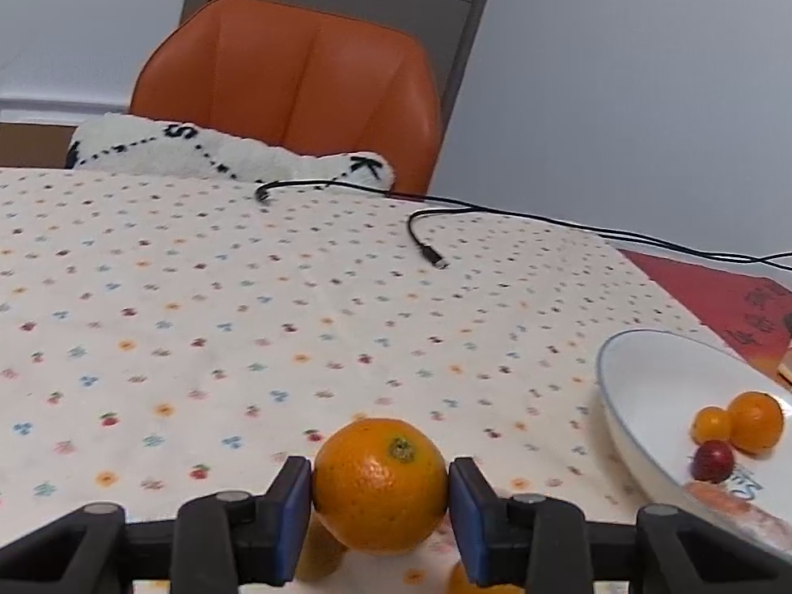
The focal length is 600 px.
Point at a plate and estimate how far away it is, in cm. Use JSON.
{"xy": [656, 377], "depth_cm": 35.5}
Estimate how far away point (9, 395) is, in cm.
22.0
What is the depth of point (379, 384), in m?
0.307
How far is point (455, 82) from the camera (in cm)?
180.8
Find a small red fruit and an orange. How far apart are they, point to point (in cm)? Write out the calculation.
Small red fruit: at (714, 458), depth ~ 28.3 cm
Orange: at (378, 473), depth ~ 14.4 cm
Offset across the image ~ 18.1 cm
Depth offset = 28.3 - 14.4 = 13.9 cm
Distance = sqrt(offset across the image**2 + depth offset**2) = sqrt(18.1**2 + 13.9**2) = 22.8 cm
